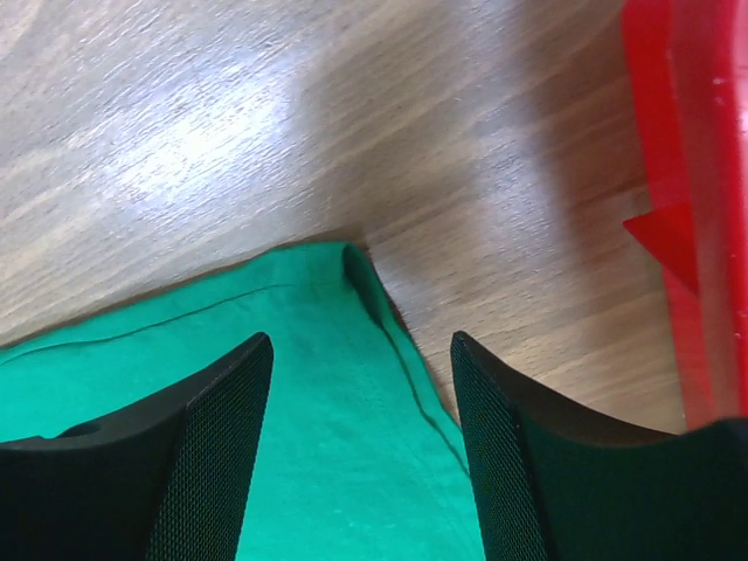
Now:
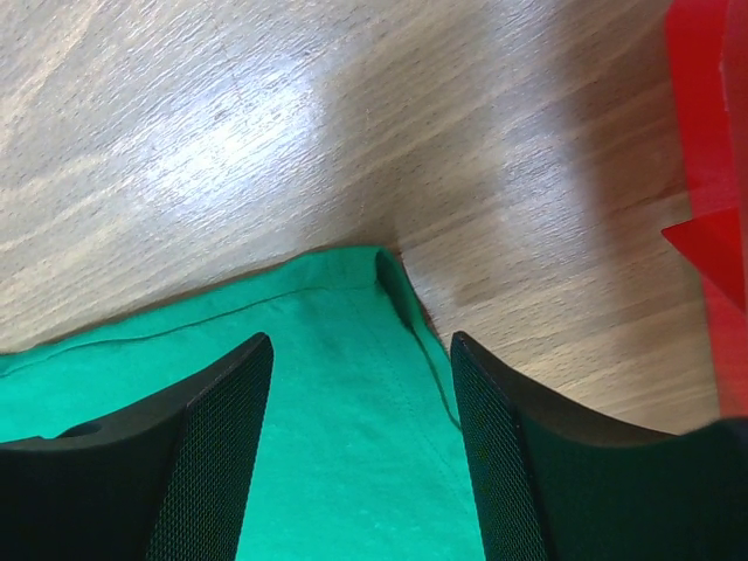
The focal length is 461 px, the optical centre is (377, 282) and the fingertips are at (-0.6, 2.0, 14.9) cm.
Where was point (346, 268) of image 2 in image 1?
[313, 265]
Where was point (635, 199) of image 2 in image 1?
[597, 192]
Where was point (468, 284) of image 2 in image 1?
[436, 279]
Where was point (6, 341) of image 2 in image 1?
out of view
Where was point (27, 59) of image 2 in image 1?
out of view
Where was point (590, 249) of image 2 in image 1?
[556, 242]
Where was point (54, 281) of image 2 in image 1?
[8, 282]
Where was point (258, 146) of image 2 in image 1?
[221, 141]
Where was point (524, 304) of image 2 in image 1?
[492, 298]
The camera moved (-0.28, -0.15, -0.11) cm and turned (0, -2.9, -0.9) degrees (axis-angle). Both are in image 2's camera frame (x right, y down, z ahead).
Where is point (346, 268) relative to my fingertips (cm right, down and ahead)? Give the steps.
Same point in image 1: (313, 265)
Lens distortion: small
Corrected for the turn = (313, 265) rotated by (0, 2.9, 0.9) degrees = (337, 264)
Disparity in x = 337 − 346 = -9 px, too small to triangulate
Depth ≈ 15.8 cm
Right of the camera = (x − centre x) × depth ÷ focal length = (346 − 377) × 15.8 ÷ 461 = -1.1 cm
Down from the camera = (y − centre y) × depth ÷ focal length = (268 − 282) × 15.8 ÷ 461 = -0.5 cm
Offset = (right, down, depth) − fingertips = (-1.1, -0.5, 15.8) − (-0.6, 2.0, 14.9) = (-0.5, -2.5, 0.9) cm
Between the fingers? no
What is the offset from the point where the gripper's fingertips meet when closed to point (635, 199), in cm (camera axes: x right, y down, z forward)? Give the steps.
Same point in image 1: (597, 192)
Lens distortion: small
Corrected for the turn = (597, 192) rotated by (0, 2.9, 0.9) degrees = (628, 193)
Disparity in x = 628 − 635 = -7 px, too small to triangulate
Depth ≈ 13.7 cm
Right of the camera = (x − centre x) × depth ÷ focal length = (635 − 377) × 13.7 ÷ 461 = 7.7 cm
Down from the camera = (y − centre y) × depth ÷ focal length = (199 − 282) × 13.7 ÷ 461 = -2.5 cm
Offset = (right, down, depth) − fingertips = (7.7, -2.5, 13.7) − (-0.6, 2.0, 14.9) = (8.3, -4.5, -1.2) cm
Between the fingers? no
